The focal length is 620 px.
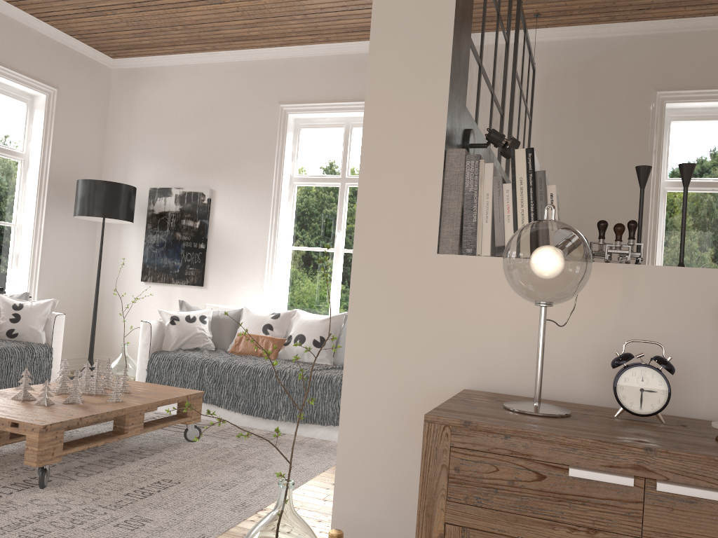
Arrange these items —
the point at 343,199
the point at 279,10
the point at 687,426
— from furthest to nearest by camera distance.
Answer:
the point at 343,199, the point at 279,10, the point at 687,426

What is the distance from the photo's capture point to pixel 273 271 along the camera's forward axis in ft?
18.1

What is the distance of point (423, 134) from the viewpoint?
1.62m

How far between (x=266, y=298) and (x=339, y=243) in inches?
31.8

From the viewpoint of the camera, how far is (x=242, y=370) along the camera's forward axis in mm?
4217

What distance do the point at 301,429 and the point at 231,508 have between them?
4.65 feet

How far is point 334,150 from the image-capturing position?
5598 millimetres

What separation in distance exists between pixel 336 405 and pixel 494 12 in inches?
96.3

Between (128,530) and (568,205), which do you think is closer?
(128,530)

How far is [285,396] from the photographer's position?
13.4ft

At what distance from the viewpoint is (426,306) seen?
1585 millimetres

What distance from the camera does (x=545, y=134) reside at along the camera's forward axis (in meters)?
4.77

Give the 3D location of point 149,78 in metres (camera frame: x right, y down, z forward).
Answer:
(-2.05, -1.88, 6.10)

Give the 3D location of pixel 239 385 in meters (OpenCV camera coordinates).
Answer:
(-0.81, 0.79, 4.20)

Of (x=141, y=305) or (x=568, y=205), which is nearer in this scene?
(x=568, y=205)

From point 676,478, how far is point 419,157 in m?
0.95

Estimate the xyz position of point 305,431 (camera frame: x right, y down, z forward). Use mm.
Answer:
(-350, 1059, 4056)

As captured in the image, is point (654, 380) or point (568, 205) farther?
point (568, 205)

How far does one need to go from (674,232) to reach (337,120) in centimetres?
290

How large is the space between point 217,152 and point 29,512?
3.91m

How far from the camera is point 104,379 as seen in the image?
11.7 feet

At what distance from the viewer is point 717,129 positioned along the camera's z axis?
4.55 m

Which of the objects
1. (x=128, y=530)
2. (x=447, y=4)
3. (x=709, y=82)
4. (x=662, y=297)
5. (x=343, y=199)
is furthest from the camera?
(x=343, y=199)
